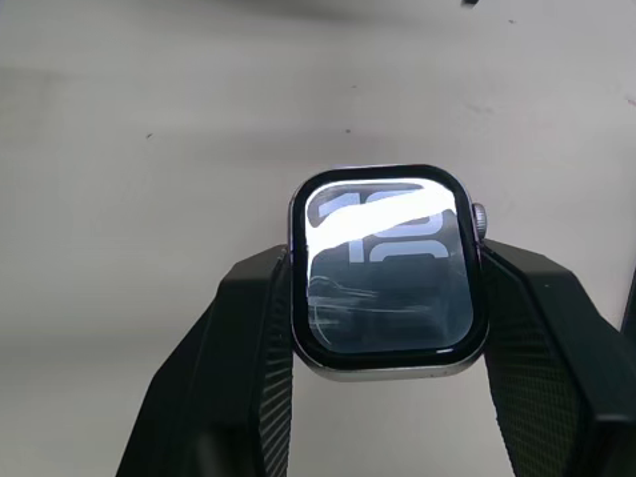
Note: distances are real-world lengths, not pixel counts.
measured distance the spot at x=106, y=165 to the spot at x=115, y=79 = 1.9 inches.
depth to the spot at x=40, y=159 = 7.7 inches.
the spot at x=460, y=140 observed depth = 9.7 inches.
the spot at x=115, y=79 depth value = 8.8 inches.
